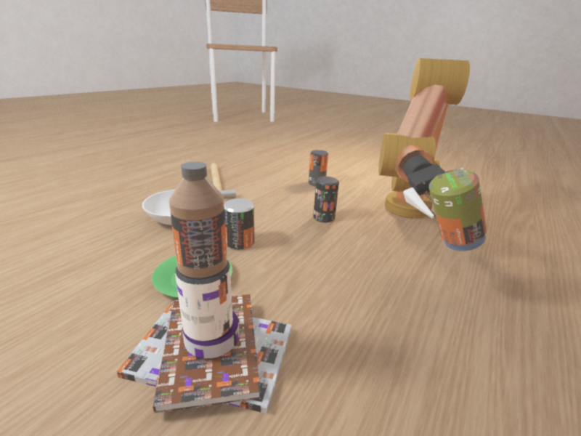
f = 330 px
1. Guess how far point x=158, y=293 is from the lens. (Unit: mm) A rough figure will do. Just the number.
665
2. Along the viewing direction, how far away is the can at pixel x=205, y=304 (mm)? A rough figure will do. Just the number.
448
3. What's the camera's distance to point x=266, y=340 (mm)? A rough figure will do. Just the number.
552
4. Depth to the bottle at pixel x=198, y=223, please. (Unit: mm) A rough figure will do. Just the number.
400
